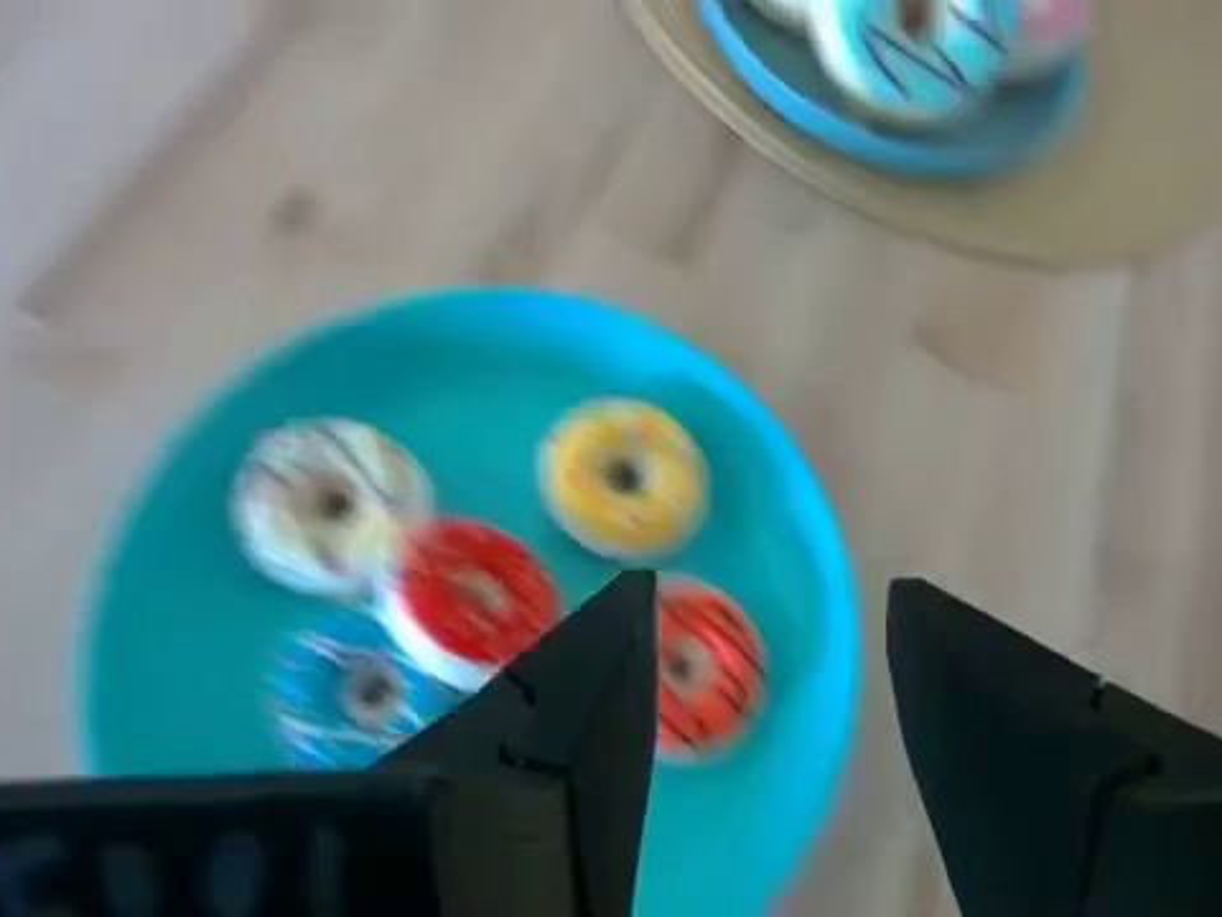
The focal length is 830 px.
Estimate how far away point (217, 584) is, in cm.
21.6
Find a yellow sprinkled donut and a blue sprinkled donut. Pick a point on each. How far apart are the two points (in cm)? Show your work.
Yellow sprinkled donut: at (619, 457), depth ~ 24.8 cm
Blue sprinkled donut: at (355, 699), depth ~ 20.8 cm
Offset across the image ~ 8.8 cm
Depth offset = 24.8 - 20.8 = 4.0 cm
Total distance = sqrt(offset across the image**2 + depth offset**2) = sqrt(8.8**2 + 4.0**2) = 9.7 cm
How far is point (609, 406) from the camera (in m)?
0.257
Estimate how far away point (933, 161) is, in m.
0.332
